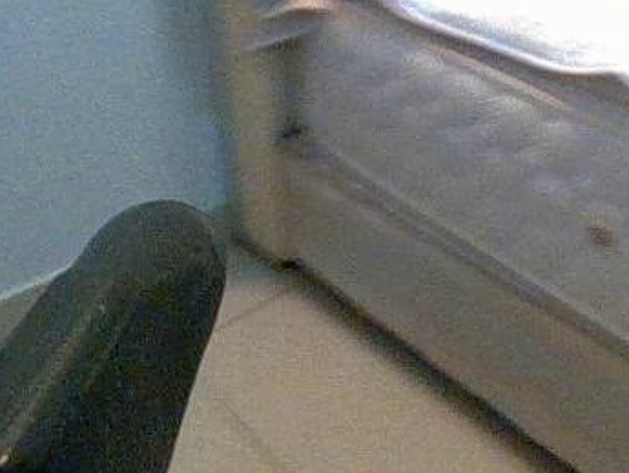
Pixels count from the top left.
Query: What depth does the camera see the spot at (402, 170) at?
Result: Around 94.4 cm.
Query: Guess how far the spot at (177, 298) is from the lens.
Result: Maybe 8.7 cm.
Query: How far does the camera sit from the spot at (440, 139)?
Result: The depth is 86.7 cm.
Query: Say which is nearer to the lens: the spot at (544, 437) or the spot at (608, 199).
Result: Pretty sure it's the spot at (608, 199).
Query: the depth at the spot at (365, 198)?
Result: The spot at (365, 198) sits about 103.3 cm away.
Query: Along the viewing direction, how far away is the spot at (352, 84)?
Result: It's 96.1 cm away.
